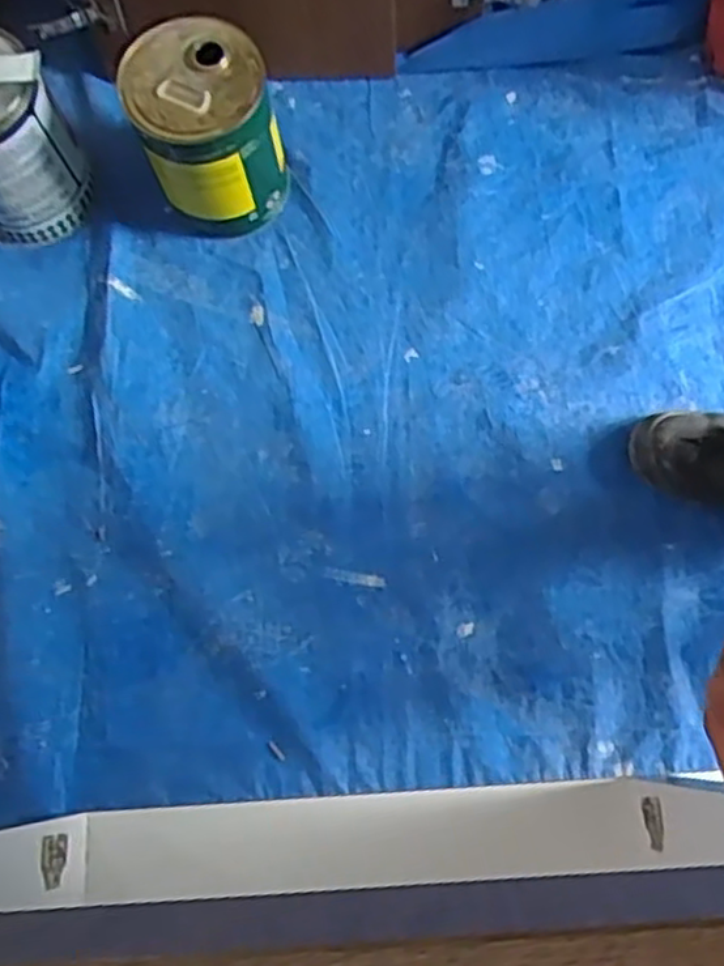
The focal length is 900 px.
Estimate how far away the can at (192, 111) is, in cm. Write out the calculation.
Endpoints: (174, 17), (245, 232)
Real size ≈ 27.1 cm
Apparent size = sqrt((245 - 174)^2 + (232 - 17)^2) = 226 px
Distance = focal length * real size / apparent size = 900 * 27.1 / 226 = 107.9 cm
